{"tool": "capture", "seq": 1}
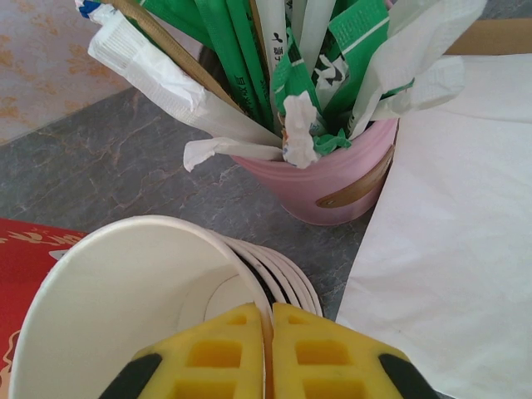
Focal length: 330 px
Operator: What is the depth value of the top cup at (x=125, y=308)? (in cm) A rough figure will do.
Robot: 13
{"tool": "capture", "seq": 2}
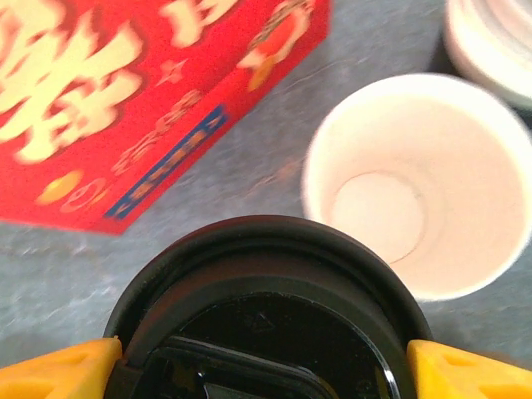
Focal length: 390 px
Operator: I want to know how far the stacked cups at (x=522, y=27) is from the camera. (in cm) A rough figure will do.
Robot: 13
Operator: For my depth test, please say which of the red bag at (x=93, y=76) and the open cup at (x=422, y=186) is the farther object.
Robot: open cup
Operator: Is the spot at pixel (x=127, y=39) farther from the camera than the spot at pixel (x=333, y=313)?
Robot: yes
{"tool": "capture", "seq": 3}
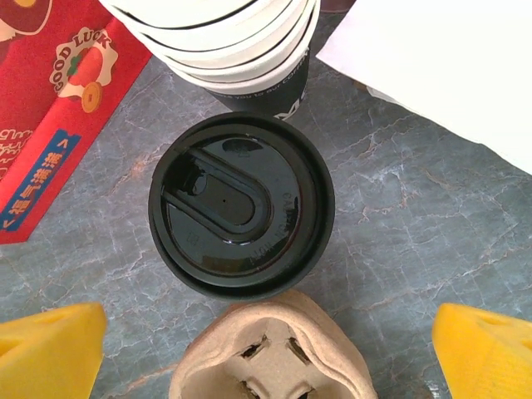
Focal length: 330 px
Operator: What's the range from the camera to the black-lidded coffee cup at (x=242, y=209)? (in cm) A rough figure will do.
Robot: 14
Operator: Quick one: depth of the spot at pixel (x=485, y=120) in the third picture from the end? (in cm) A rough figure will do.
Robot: 24
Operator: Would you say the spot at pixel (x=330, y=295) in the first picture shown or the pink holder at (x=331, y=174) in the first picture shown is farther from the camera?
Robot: spot at pixel (x=330, y=295) in the first picture shown
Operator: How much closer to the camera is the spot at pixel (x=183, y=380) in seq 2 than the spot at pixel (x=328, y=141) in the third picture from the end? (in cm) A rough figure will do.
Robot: 3
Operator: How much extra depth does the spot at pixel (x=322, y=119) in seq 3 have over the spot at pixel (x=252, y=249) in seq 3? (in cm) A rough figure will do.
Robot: 12
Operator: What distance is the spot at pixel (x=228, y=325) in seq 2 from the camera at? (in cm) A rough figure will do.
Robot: 8
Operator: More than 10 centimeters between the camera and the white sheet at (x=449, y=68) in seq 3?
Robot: yes
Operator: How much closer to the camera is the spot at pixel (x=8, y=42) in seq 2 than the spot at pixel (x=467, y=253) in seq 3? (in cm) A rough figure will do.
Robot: 12
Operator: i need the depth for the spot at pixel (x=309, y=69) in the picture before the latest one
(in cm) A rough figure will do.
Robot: 28
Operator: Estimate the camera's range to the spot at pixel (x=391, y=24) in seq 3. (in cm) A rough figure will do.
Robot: 19
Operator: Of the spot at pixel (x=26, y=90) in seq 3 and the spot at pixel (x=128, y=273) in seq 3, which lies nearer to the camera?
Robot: spot at pixel (x=26, y=90) in seq 3
